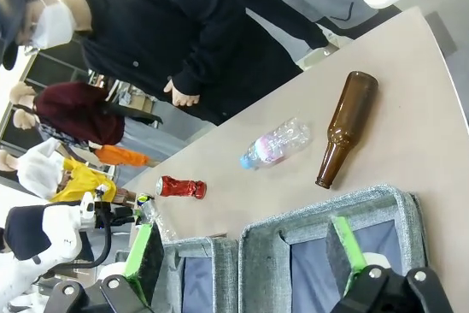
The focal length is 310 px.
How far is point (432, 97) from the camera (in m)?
0.397
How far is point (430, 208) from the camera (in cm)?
35.6
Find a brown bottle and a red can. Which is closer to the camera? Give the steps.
Brown bottle: pixel (351, 114), depth ≈ 47.0 cm
Red can: pixel (169, 186), depth ≈ 77.2 cm
Comparison: 47.0 < 77.2
Closer: brown bottle
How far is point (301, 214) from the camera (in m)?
0.441
